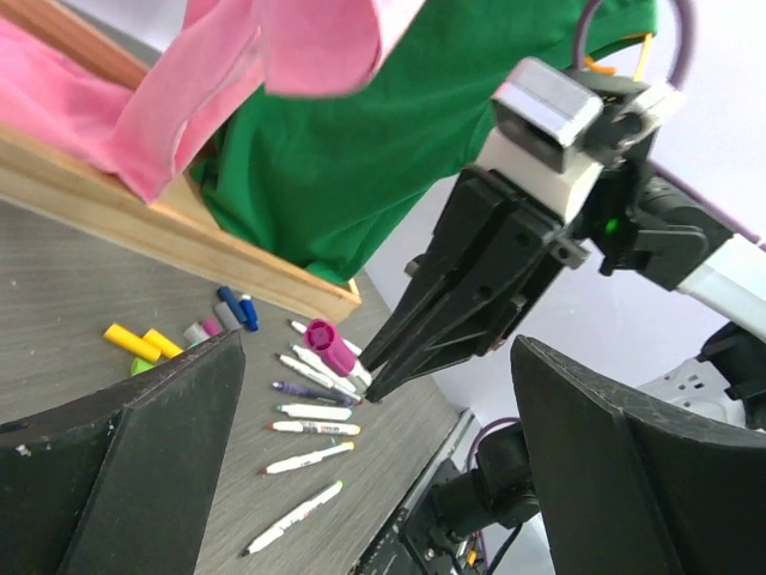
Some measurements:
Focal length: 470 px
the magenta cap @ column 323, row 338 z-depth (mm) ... 169
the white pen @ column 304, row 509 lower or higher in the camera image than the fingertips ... lower
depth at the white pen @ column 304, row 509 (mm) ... 389
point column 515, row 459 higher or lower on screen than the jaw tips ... lower
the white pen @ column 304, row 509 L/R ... left
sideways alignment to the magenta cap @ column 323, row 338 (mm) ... left 19
